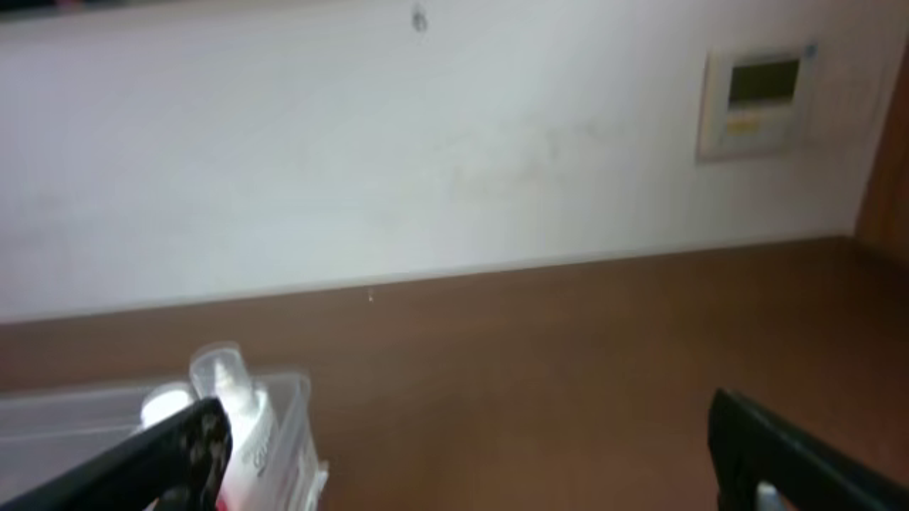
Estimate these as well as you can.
pre-approach fingertip alignment for the container at 61,426: 30.3 cm left, 19.8 cm down
sideways alignment to the white bottle at 219,375: 14.2 cm left
forward reach from fingertips to the container at 61,426: 19.2 cm
